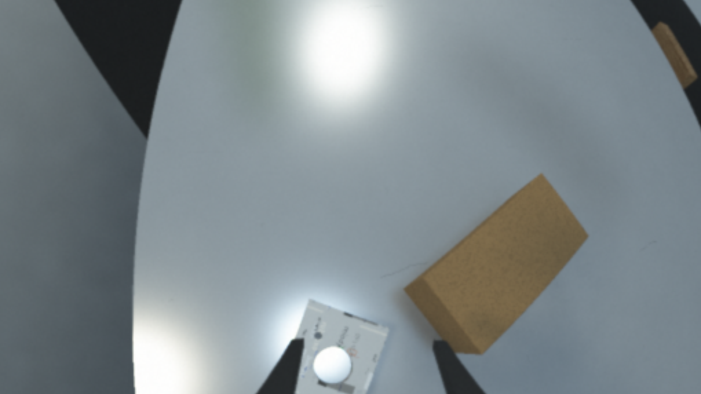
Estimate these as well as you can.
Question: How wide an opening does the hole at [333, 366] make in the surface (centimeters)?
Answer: 2.8 centimetres

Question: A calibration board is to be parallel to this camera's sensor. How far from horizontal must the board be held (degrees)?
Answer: 23 deg

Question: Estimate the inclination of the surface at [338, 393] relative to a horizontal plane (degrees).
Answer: 0 deg

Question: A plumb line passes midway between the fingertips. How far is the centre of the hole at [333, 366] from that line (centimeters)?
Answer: 2.1 centimetres

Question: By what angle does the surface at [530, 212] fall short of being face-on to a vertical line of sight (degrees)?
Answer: 0 deg

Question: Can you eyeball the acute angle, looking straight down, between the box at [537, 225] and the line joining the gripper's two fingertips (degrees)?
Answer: 39 deg

